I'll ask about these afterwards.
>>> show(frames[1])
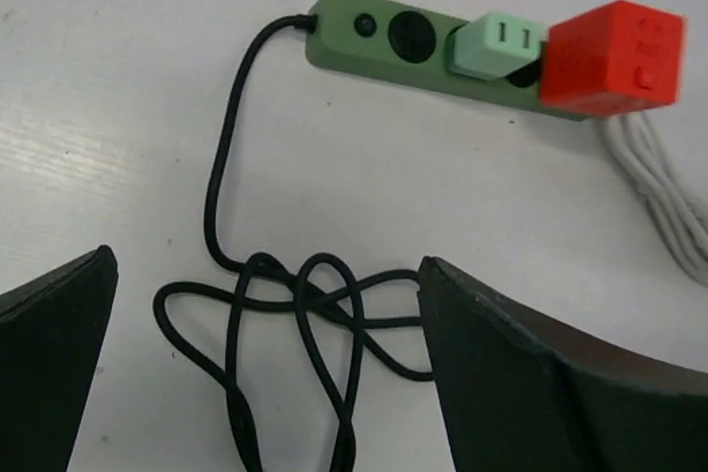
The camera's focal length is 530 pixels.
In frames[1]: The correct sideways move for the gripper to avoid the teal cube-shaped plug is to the left.
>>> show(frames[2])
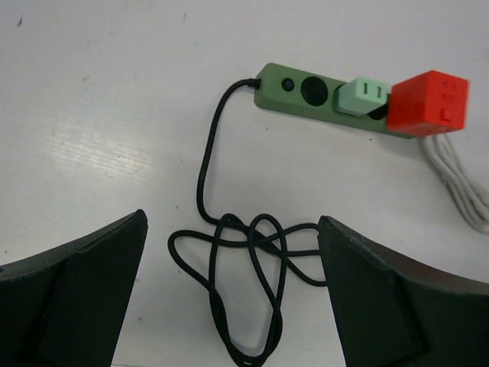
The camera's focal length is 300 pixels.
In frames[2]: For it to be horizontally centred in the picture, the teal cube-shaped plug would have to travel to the left.
